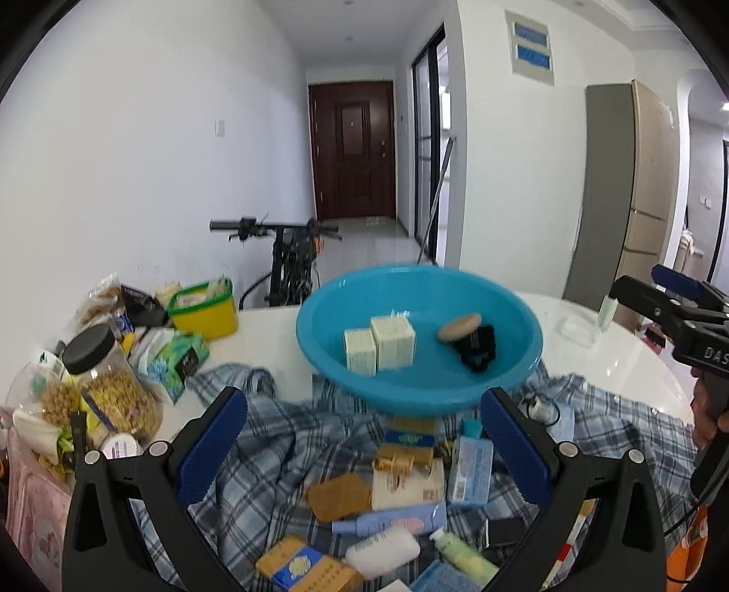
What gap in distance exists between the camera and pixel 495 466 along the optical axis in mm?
248

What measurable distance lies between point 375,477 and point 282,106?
2738 mm

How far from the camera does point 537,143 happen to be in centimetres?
123.5

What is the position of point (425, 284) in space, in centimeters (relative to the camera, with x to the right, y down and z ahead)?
(11.5, -4.2, 51.4)

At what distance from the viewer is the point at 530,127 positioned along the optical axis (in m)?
1.18

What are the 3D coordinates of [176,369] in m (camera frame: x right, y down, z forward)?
(-0.291, 0.096, 0.356)

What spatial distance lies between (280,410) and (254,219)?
0.69 meters

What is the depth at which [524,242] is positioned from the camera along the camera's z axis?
159.1cm

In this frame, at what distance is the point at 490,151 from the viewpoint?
129.6 centimetres

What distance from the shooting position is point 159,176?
65.4 centimetres

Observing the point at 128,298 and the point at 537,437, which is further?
the point at 128,298

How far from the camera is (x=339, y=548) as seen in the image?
19.5 cm

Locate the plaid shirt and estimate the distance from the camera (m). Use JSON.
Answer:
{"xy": [274, 456], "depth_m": 0.260}

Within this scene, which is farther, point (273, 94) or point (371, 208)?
point (371, 208)

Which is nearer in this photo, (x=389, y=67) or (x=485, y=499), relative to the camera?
(x=485, y=499)

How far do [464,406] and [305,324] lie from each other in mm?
220

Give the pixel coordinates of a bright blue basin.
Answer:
(410, 387)

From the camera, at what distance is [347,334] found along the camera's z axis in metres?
0.41

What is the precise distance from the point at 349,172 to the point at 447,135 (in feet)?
6.42

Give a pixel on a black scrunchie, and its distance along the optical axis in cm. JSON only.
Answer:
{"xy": [479, 349], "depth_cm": 41.3}
